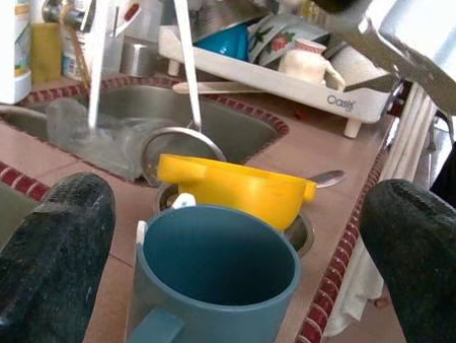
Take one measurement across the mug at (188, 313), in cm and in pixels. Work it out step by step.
Actual span ≈ 7.2 cm
Opposite edges: (132, 303), (278, 331)
Span in the image = sqrt((278 - 132)^2 + (331 - 303)^2) = 149 px
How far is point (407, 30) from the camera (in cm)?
17.2
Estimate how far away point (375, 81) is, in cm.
72.5
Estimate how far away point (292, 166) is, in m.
0.554
